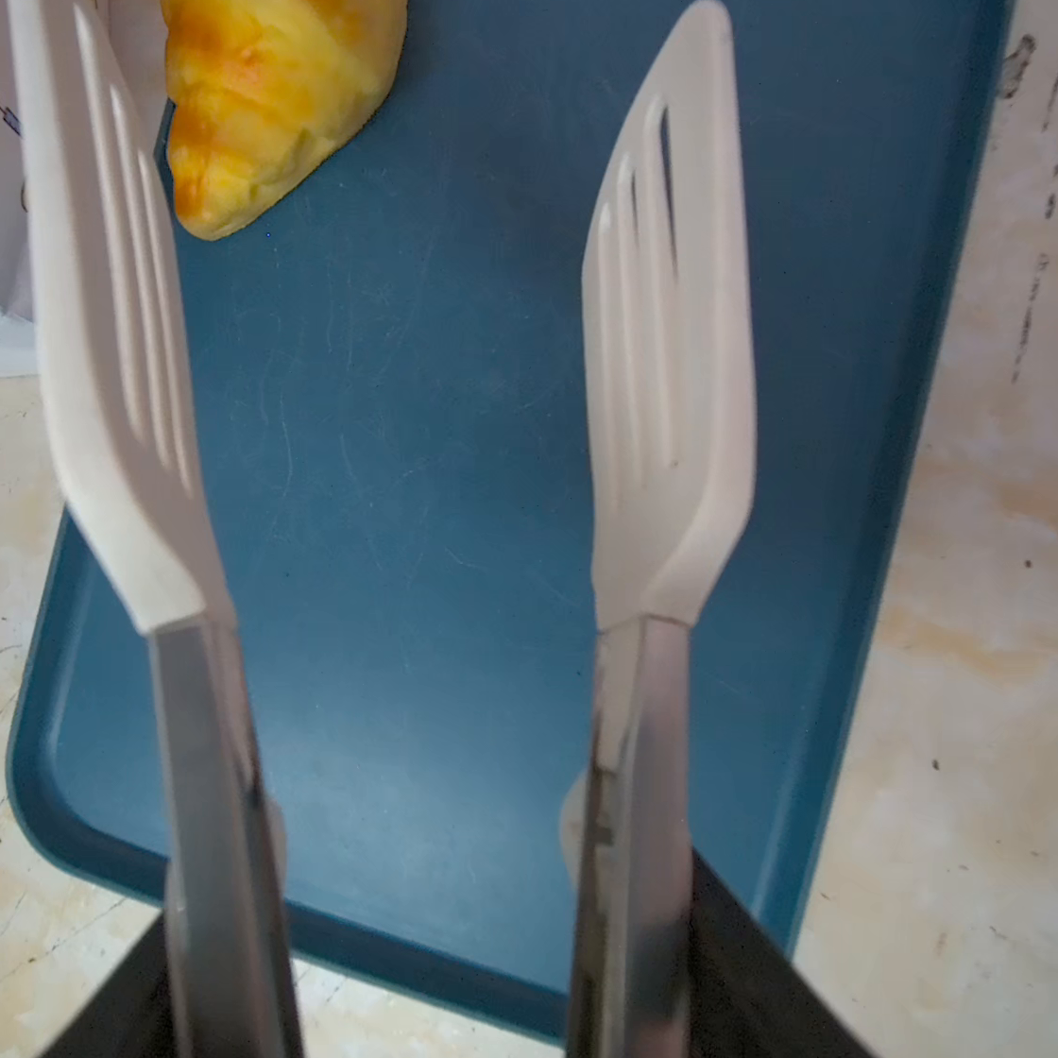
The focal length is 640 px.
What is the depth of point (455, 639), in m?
0.22
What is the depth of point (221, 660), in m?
0.07
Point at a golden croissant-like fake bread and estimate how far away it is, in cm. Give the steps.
Pixel: (287, 28)
Edges: (171, 97), (383, 97)
Size in the image = 383 - 171 = 212 px
Real size ≈ 6.7 cm
Depth = focal length · real size / size in the image = 640 · 6.7 / 212 = 20.2 cm
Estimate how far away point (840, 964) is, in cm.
21.0
